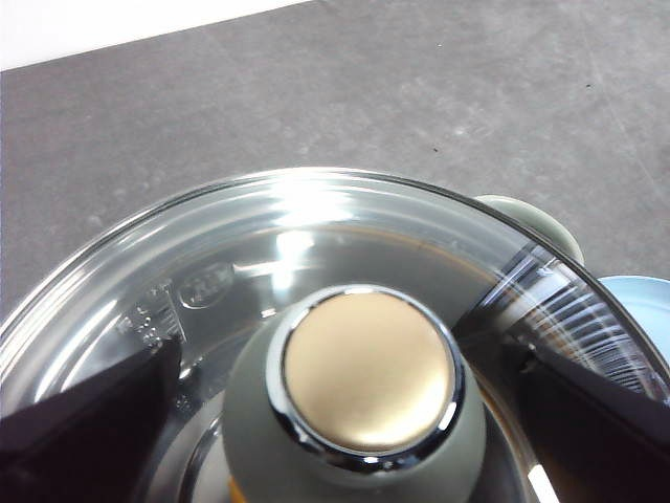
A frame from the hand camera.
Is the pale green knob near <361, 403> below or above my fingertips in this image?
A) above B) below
B
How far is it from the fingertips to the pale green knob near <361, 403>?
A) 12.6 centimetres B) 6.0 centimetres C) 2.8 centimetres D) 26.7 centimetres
C
